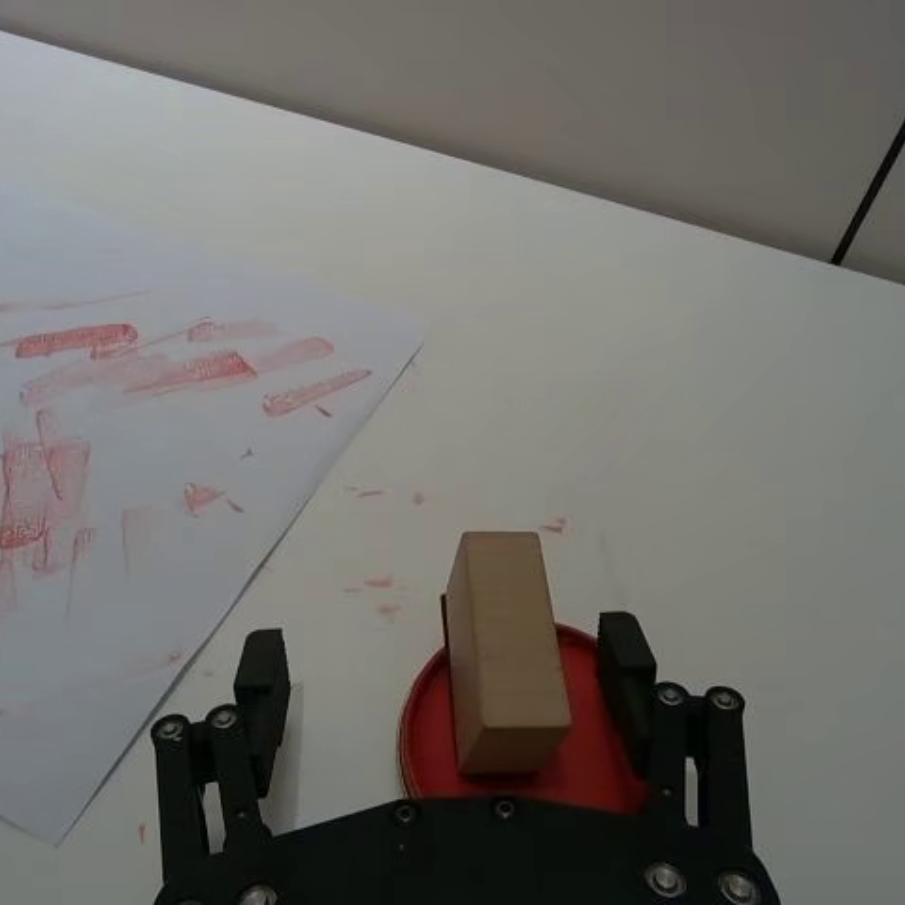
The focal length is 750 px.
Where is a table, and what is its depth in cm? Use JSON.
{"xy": [726, 378], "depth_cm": 28.7}
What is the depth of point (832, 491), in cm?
25.4
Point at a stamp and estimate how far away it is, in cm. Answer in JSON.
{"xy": [500, 651], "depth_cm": 15.9}
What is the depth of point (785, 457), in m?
0.262
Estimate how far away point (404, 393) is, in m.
0.275
